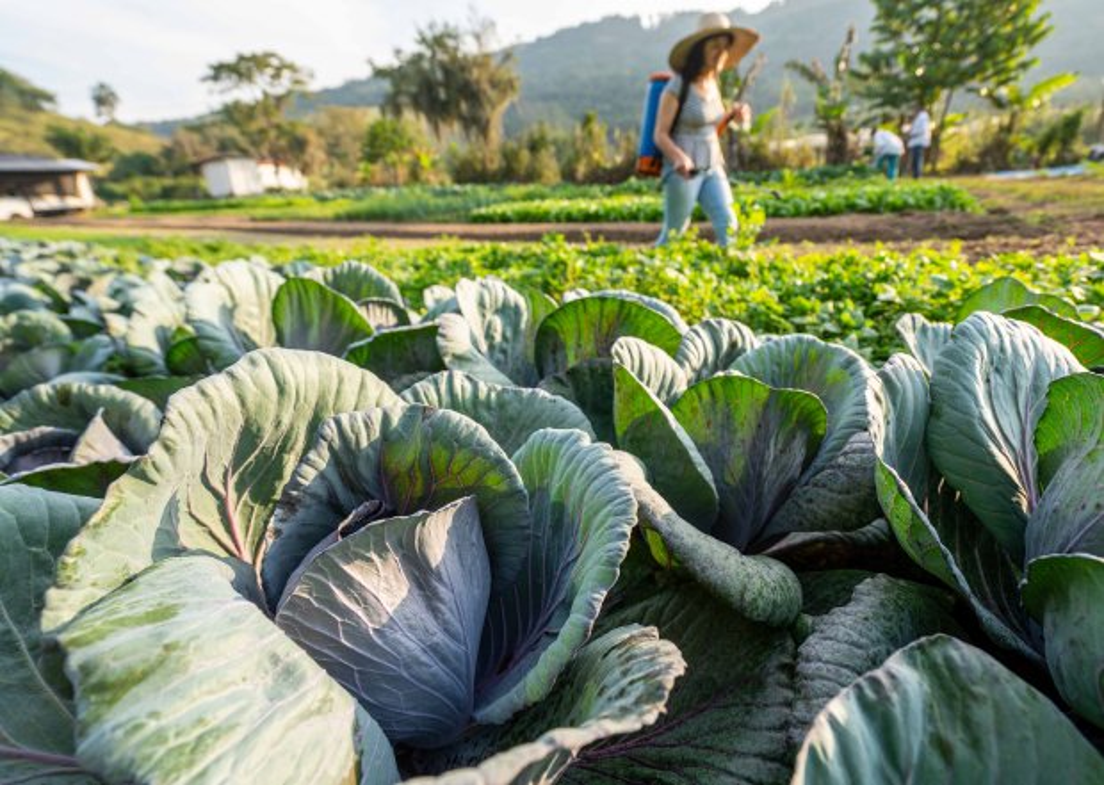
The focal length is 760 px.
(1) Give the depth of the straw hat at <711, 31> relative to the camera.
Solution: Approx. 337.2cm.
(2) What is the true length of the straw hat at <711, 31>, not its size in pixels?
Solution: Approx. 40.0cm.
